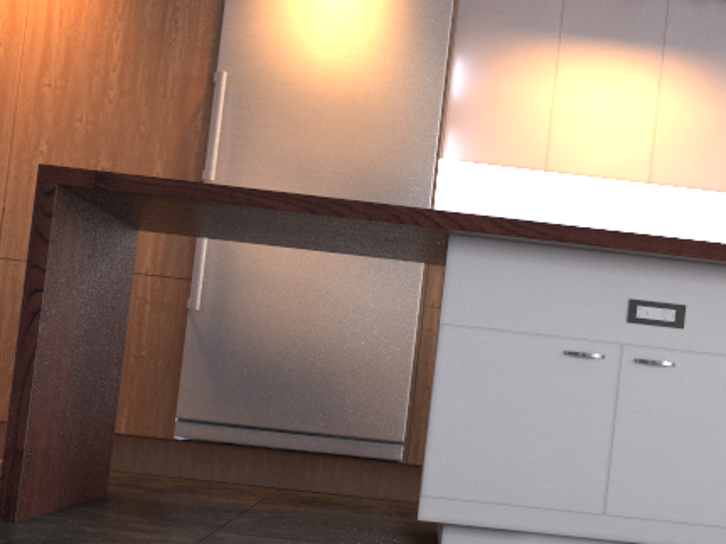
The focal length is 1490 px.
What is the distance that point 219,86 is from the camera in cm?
631

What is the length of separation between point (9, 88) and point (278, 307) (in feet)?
4.75

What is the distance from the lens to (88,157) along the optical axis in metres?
6.40

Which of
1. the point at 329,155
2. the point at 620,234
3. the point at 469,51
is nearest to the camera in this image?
the point at 620,234

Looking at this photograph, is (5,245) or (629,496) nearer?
(629,496)

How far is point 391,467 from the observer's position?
6293mm

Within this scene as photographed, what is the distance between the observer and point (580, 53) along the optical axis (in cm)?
690

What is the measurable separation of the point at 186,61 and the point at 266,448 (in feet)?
5.44

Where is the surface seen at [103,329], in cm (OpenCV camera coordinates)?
(-82, 19, 487)

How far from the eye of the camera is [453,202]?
7.10 meters

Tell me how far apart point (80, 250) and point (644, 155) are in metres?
3.24

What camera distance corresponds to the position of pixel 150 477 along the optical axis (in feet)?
20.2

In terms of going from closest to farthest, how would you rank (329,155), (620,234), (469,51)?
(620,234) → (329,155) → (469,51)

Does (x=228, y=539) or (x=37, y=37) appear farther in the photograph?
(x=37, y=37)

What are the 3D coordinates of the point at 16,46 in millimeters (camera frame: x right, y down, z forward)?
(-1432, -933, 6445)

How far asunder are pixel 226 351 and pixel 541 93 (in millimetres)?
1913

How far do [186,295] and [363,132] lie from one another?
1.00m

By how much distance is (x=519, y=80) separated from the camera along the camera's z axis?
272 inches

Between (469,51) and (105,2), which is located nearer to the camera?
(105,2)

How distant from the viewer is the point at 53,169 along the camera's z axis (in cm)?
413

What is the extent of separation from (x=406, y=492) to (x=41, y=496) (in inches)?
89.9

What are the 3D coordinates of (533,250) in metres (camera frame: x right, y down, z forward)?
(0.48, -0.06, 4.18)

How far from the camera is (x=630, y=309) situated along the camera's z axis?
415 centimetres
